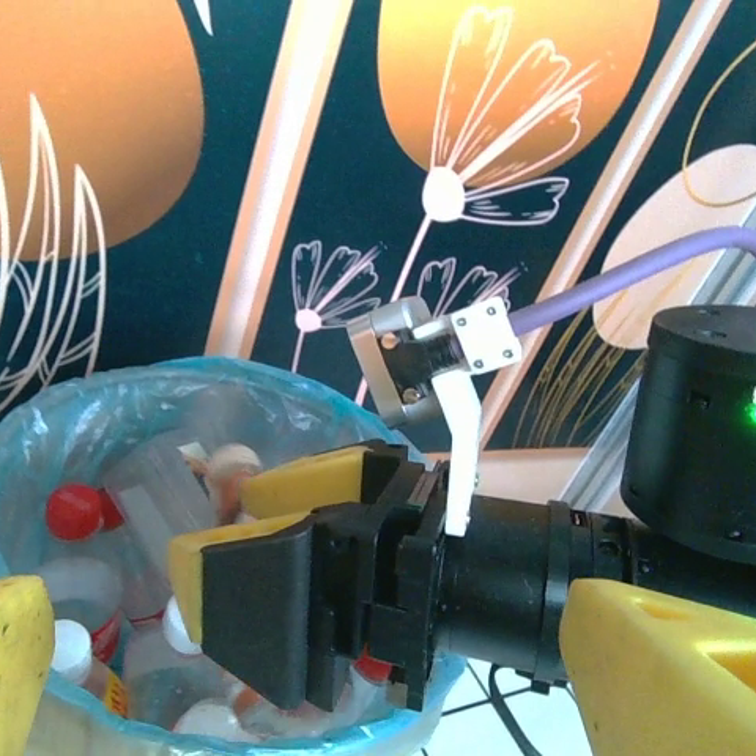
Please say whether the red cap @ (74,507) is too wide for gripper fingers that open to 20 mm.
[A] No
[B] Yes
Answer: B
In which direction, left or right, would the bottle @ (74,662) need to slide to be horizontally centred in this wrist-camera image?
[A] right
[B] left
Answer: A
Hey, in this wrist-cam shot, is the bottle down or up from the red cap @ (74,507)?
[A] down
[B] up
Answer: A
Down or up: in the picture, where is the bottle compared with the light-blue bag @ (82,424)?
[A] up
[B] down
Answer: B
